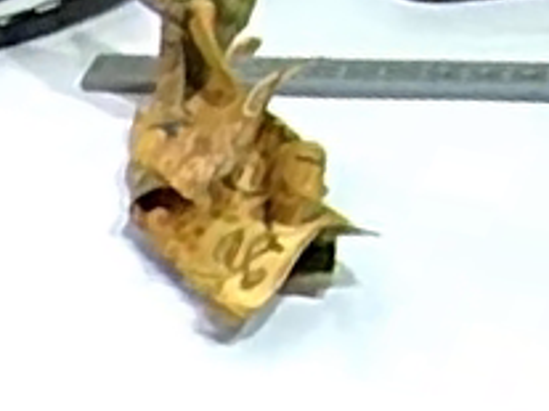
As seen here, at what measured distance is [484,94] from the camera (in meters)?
0.38

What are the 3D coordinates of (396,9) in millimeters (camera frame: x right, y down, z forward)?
(33, -53, 437)

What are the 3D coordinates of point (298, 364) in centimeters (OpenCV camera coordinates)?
(0.5, 3.0, 30.6)

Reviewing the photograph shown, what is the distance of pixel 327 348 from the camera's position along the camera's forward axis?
1.017 feet

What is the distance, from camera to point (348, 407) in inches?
12.01

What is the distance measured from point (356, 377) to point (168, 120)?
0.277ft

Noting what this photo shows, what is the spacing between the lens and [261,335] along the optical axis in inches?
12.08

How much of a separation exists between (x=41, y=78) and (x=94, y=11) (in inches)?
1.16

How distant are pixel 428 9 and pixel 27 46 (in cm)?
10.7

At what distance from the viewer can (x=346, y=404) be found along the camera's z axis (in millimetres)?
305

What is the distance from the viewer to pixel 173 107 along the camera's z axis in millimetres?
366

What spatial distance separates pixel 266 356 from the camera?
307mm

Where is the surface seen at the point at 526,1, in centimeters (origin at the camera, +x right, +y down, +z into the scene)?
(6.7, -5.4, 43.1)

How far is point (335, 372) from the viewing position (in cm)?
30.6

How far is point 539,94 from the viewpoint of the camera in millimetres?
378
